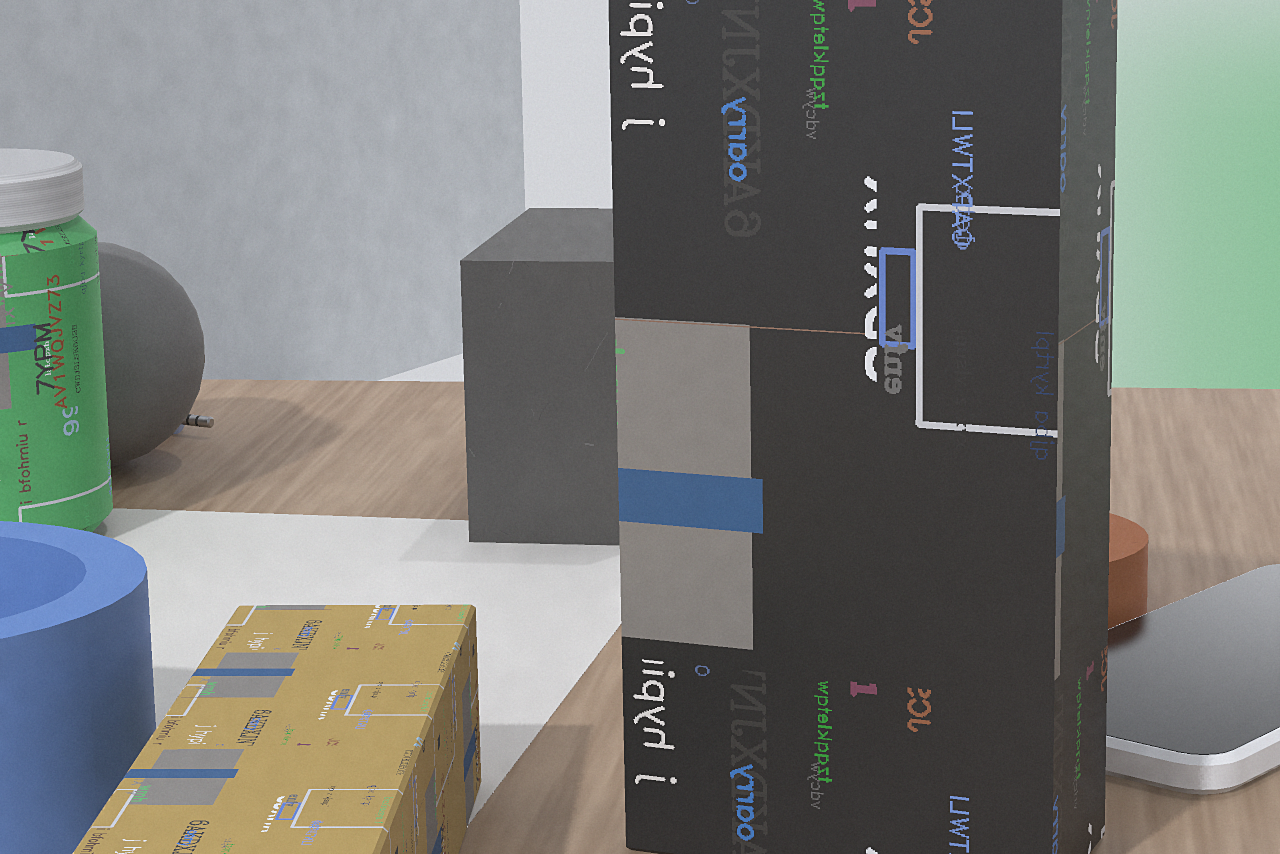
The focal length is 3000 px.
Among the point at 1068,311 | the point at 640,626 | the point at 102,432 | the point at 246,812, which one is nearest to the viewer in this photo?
the point at 246,812

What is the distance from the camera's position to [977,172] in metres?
0.51

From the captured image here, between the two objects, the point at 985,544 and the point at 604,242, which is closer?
the point at 985,544

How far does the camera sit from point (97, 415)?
2.615ft

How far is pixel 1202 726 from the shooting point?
609mm

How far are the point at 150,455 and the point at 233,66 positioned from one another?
438.7 centimetres

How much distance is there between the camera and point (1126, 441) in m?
0.90

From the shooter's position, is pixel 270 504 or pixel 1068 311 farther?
pixel 270 504

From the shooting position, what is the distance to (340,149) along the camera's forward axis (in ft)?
18.06

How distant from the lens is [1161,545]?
30.70 inches

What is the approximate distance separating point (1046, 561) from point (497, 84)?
215.55 inches

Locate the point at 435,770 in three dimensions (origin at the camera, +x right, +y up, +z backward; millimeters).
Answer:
(-36, -61, -532)

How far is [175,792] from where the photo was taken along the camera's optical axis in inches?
19.31

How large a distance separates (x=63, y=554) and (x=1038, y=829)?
0.21 m

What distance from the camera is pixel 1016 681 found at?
1.740ft

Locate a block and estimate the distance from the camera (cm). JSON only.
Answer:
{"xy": [542, 380], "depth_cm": 78.2}

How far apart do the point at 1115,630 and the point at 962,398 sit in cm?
16.9

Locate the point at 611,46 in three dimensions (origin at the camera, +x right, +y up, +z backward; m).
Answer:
(-0.005, 0.068, -0.535)
